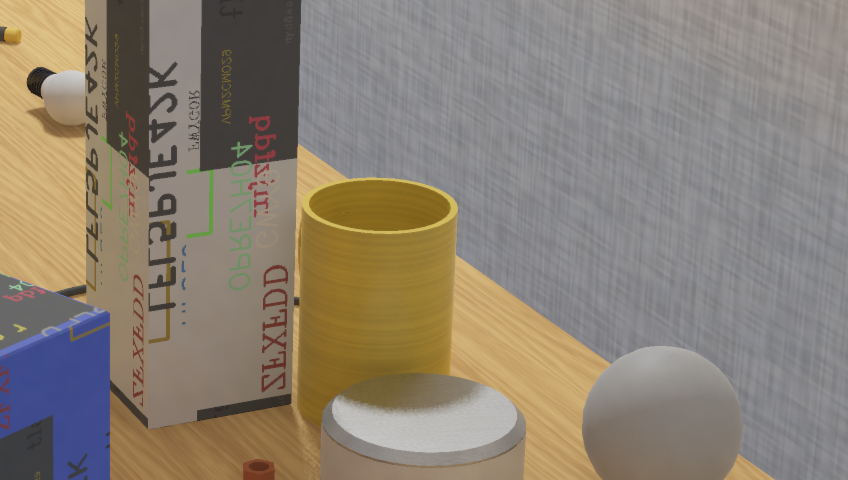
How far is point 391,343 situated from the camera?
120.4 centimetres

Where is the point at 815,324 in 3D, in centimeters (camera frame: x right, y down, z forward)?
(21.4, 4.6, 153.7)

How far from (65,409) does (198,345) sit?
11.31 inches

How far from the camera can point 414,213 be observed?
1.246 m

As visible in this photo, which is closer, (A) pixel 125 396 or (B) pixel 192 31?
(B) pixel 192 31

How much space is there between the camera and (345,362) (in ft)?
3.966

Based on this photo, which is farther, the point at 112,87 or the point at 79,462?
the point at 112,87

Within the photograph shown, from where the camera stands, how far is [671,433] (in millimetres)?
1130

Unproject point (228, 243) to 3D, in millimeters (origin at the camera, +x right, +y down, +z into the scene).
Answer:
(-84, 2, 1202)

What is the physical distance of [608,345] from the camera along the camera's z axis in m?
1.734

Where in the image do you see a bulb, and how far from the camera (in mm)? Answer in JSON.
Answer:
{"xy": [60, 94], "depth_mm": 1559}

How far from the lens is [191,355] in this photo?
1213 millimetres

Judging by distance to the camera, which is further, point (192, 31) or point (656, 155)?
point (656, 155)

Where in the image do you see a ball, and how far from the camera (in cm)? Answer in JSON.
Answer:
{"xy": [662, 418], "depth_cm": 113.0}

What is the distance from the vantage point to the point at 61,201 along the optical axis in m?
1.468

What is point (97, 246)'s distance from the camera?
124.1cm

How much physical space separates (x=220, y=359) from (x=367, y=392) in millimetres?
78

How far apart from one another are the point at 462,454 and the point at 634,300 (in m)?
0.582

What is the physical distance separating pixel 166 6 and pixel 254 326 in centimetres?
15.6
